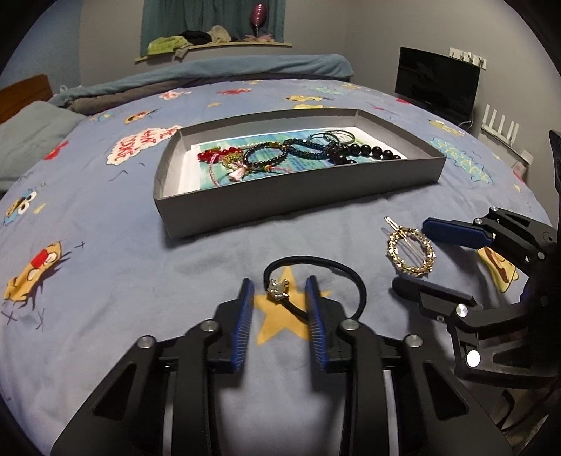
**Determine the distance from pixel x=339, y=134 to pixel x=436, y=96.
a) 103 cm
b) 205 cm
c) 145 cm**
c

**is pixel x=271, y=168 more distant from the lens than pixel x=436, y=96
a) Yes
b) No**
b

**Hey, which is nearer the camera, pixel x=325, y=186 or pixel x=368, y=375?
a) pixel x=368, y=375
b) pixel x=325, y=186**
a

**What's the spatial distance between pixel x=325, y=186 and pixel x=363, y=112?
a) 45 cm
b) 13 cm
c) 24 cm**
c

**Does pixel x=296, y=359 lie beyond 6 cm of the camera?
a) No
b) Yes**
b

